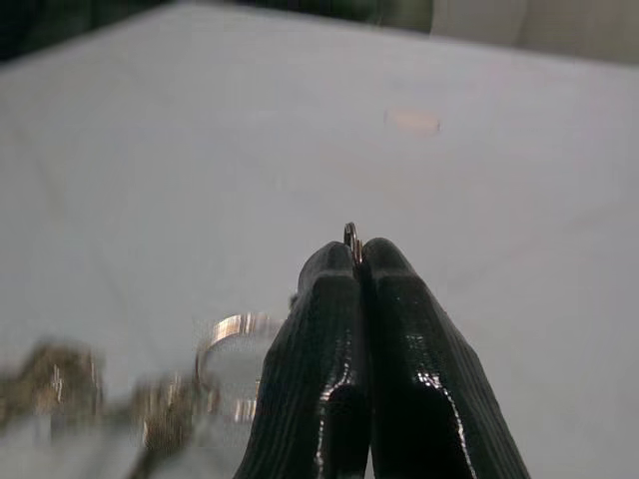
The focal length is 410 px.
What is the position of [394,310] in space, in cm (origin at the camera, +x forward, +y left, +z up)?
(6.7, -1.3, -1.3)

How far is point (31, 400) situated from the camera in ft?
0.415

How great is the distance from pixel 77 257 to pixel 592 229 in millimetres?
281

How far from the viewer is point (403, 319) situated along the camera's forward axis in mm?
66

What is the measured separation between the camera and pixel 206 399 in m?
0.133

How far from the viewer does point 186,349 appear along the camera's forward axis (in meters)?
0.148

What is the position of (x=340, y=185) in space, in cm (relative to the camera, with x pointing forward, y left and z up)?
(25.7, -1.6, 3.1)

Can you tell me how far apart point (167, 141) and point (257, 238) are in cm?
12.5

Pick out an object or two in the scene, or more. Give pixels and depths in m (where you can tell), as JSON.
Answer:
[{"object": "blurred keys", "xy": [60, 383], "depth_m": 0.132}, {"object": "thin key ring", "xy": [349, 237]}]

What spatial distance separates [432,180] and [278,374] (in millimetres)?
236

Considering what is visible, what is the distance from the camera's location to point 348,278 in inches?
2.91

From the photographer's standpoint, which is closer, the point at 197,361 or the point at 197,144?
the point at 197,361

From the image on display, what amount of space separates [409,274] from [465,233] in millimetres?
165

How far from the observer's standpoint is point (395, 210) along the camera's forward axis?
0.785ft

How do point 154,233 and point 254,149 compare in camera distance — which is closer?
point 154,233

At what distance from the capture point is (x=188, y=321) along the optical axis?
0.159m

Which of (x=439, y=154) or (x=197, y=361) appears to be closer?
(x=197, y=361)

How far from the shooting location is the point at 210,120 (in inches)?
12.52
